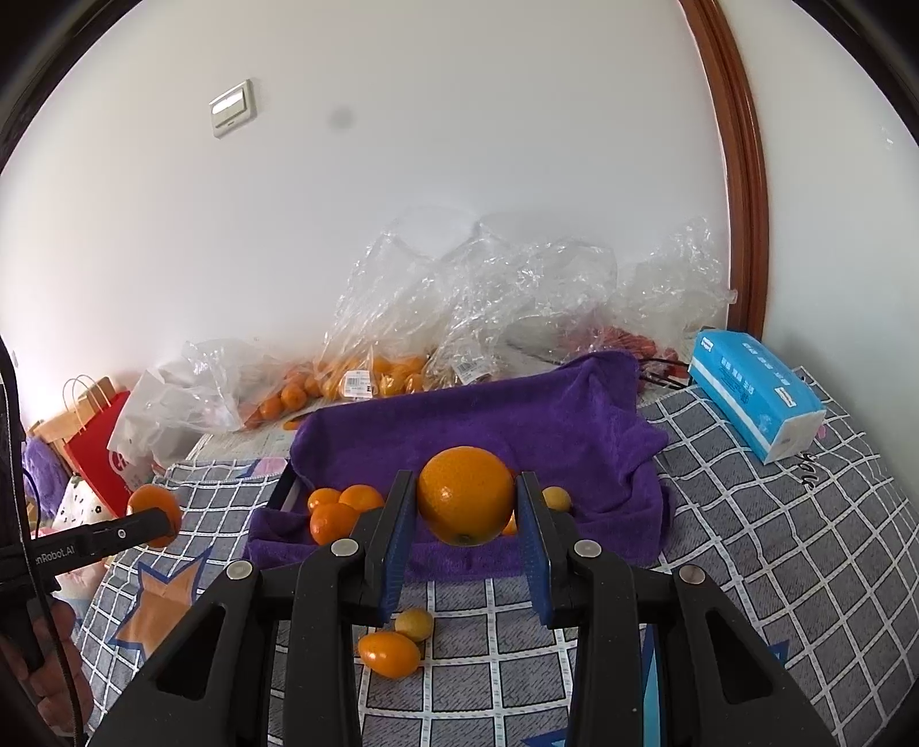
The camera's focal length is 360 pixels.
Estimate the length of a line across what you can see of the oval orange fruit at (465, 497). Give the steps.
Actual size ≈ 3.3 cm
Edges: (465, 446), (465, 545)
Size in the image = 545 - 446 = 99 px
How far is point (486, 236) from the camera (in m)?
0.45
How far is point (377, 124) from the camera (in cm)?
38.2
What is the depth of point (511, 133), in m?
0.39
